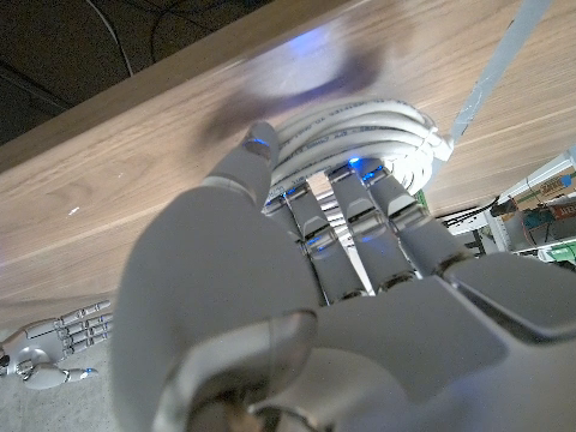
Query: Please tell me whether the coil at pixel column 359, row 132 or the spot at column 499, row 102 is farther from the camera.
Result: spot at column 499, row 102
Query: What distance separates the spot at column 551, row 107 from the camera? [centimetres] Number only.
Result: 28.0
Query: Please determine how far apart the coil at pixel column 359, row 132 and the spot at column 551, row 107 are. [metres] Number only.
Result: 0.280
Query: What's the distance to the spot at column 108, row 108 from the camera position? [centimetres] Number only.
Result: 16.6
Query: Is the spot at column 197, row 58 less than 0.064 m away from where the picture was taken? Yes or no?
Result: no
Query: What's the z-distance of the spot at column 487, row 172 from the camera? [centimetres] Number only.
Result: 43.8
